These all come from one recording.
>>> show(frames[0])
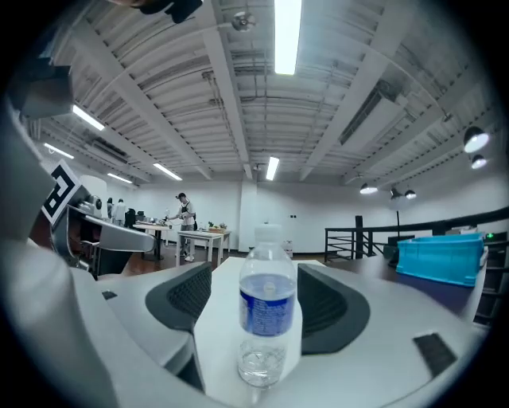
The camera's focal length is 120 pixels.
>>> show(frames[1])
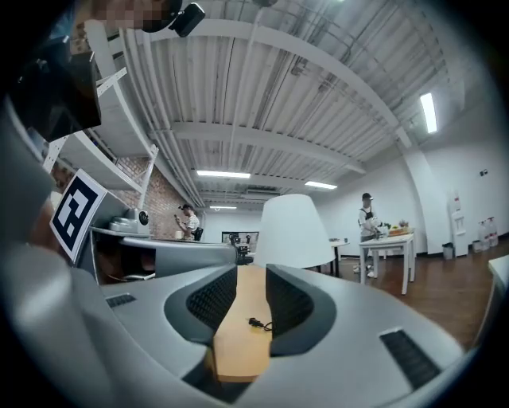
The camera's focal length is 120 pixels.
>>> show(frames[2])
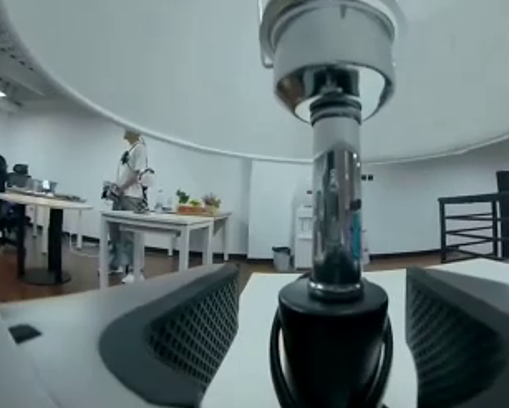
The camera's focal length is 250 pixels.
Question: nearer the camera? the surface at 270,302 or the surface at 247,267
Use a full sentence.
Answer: Looking at the surface at 270,302 and the surface at 247,267, what sits nearer the lens is the surface at 270,302.

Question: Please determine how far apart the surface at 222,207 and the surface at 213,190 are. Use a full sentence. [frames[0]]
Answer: The actual distance between the surface at 222,207 and the surface at 213,190 is close to 0.66 meters.

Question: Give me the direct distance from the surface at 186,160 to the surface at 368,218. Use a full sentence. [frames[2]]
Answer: The Euclidean distance from the surface at 186,160 to the surface at 368,218 measures 2.84 meters.

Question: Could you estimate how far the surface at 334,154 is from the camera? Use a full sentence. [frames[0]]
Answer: In camera coordinates, the surface at 334,154 has a depth of 2.74 meters.

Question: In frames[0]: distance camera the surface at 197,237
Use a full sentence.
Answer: The estimated depth of the surface at 197,237 from the camera is 1.96 meters.

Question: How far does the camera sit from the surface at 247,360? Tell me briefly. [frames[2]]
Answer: The surface at 247,360 sits 0.28 meters from the camera.

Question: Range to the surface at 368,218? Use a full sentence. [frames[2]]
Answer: Measured from the camera, the surface at 368,218 is 3.43 meters away.

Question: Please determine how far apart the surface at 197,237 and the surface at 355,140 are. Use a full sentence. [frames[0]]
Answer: Measured point to point, the surface at 197,237 and the surface at 355,140 are 3.47 meters apart.

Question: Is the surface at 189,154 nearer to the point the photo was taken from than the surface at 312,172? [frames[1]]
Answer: yep

